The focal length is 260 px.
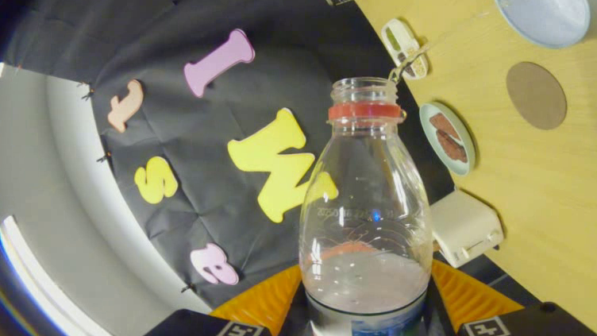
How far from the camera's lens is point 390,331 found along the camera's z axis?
86mm

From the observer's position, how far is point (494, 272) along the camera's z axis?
29.52 inches

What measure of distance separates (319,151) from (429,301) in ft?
2.41

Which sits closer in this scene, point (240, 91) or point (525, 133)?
point (525, 133)

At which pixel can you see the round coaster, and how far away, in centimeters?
[536, 95], 18.2 centimeters

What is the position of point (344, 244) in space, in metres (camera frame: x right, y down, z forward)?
(0.016, 0.033, 0.094)

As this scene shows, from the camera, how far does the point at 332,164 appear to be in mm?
103

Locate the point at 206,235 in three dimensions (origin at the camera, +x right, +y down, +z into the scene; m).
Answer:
(-0.413, 0.328, 1.054)

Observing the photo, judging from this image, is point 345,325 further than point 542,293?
No

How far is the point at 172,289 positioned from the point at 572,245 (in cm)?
178.6

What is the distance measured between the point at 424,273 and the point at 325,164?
0.224 feet

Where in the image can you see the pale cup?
[541, 1]

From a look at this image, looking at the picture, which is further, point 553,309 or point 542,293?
point 542,293

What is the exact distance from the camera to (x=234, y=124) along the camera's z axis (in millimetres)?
885

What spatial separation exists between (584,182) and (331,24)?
2.680 ft

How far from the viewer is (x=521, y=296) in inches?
23.22

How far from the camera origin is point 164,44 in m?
0.89

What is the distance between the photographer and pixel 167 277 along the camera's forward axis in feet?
4.20

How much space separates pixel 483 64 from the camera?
25.5cm

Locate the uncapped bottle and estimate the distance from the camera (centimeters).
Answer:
[365,239], 9.1 centimeters
